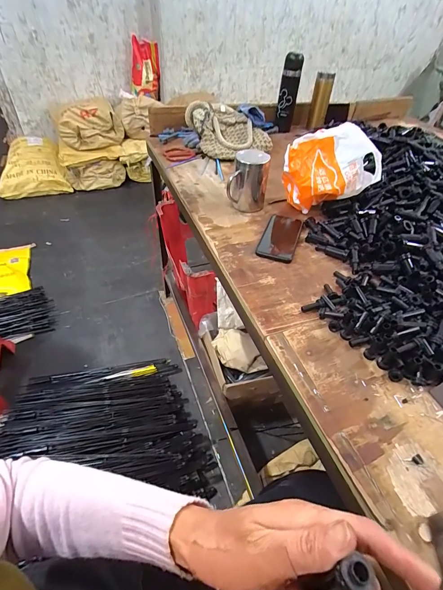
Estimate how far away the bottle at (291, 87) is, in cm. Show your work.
Endpoints: (295, 52), (280, 132)
Real size ≈ 28.8 cm
Size in the image = √((295 - 280)² + (132 - 52)²) = 81 px
Focal length ≈ 310 px
Distance = focal length · real size / size in the image = 310 · 28.8 / 81 = 110.2 cm
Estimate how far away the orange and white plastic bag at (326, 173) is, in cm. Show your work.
Endpoints: (284, 188), (380, 152)
Real size ≈ 23.2 cm
Size in the image = √((380 - 284)² + (188 - 152)²) = 103 px
Distance = focal length · real size / size in the image = 310 · 23.2 / 103 = 69.8 cm
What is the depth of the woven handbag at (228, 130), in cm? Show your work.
Endpoints: (186, 125), (270, 136)
Real size ≈ 26.4 cm
Size in the image = √((270 - 186)² + (136 - 125)²) = 85 px
Distance = focal length · real size / size in the image = 310 · 26.4 / 85 = 96.3 cm
